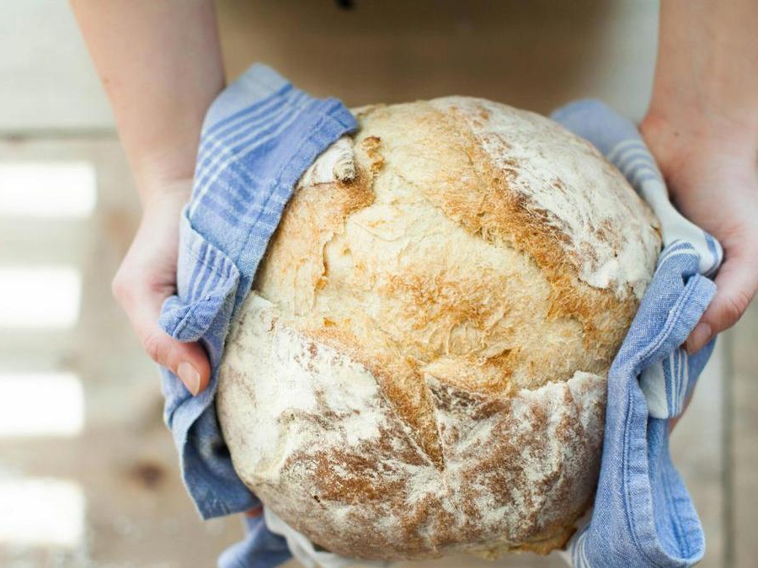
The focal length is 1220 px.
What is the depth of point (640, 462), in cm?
66.6
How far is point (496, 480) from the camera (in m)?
0.66
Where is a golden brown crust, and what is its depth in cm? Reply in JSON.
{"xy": [436, 337], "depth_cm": 65.8}
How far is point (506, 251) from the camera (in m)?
0.67
